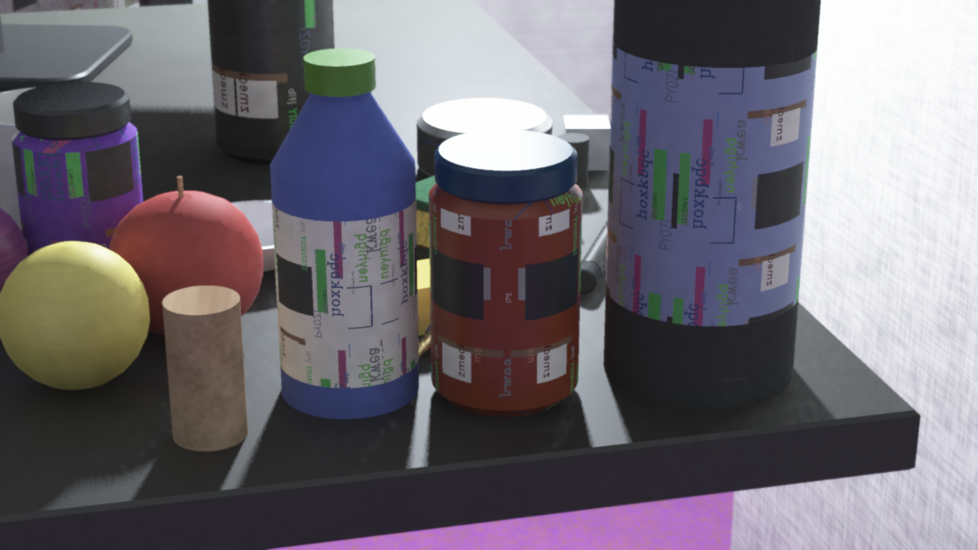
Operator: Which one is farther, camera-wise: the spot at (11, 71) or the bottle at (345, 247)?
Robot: spot at (11, 71)
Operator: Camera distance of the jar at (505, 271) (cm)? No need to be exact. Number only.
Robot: 70
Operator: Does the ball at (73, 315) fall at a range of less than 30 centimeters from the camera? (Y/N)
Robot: N.
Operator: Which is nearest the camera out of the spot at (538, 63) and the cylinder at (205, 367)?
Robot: cylinder at (205, 367)
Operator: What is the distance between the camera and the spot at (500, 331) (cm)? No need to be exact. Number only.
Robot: 71
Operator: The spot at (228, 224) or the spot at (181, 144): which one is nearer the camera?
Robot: spot at (228, 224)
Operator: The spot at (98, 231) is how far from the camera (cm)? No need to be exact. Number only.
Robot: 82
